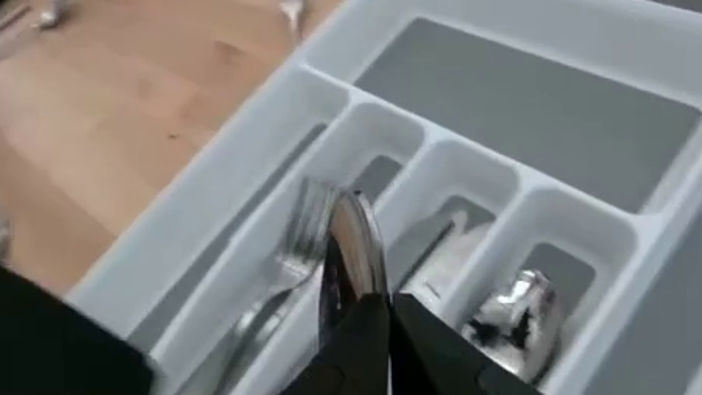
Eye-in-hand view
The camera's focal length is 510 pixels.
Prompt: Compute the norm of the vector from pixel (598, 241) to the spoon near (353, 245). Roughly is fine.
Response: 184mm

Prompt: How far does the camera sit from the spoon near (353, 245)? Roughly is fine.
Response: 123mm

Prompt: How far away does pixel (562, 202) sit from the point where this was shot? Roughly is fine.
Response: 256mm

